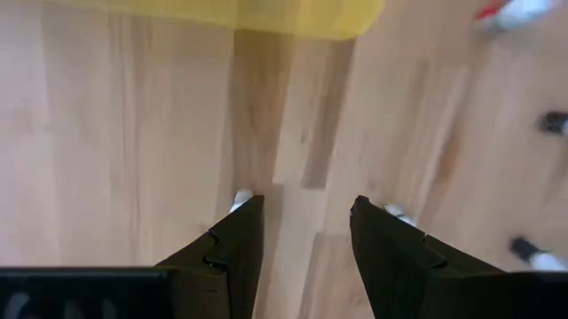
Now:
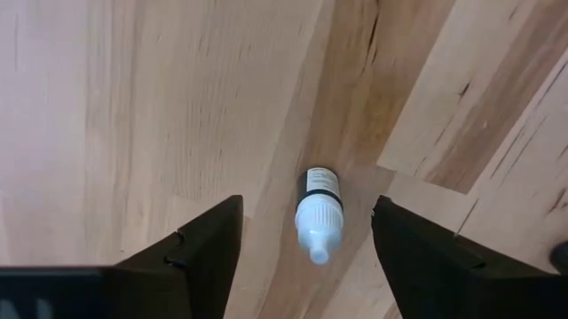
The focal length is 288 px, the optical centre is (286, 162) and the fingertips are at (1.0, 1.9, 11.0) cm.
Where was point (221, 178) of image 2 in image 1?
[191, 206]
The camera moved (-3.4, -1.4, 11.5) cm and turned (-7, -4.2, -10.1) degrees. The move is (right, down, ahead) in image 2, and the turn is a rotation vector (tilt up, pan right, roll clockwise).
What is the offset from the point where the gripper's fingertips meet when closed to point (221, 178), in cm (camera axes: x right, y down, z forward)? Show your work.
Match in image 1: (191, 206)
Lens distortion: small
Corrected for the turn = (191, 206) rotated by (7, 4.2, 10.1) degrees = (211, 155)
Disparity in y = 155 - 178 = -23 px
Pixels from centre = 155 - 162 = -7 px
Depth = (focal length * move down - pixels from centre * move ahead) / disparity = (288 * (-1.4) - (-7) * 11.5) / (-23) = (-403.2 - (-80.5)) / (-23) = -322.7 / (-23) = 14.0 cm
Right of the camera = (x - centre x) * depth / focal length = (221 - 286) * 14.0 / 288 = -3.2 cm
Down from the camera = (y - centre y) * depth / focal length = (178 - 162) * 14.0 / 288 = 0.8 cm
Offset = (right, down, depth) - fingertips = (-3.2, 0.8, 14.0) - (1.0, 1.9, 11.0) = (-4.2, -1.1, 3.0) cm
Between the fingers? no
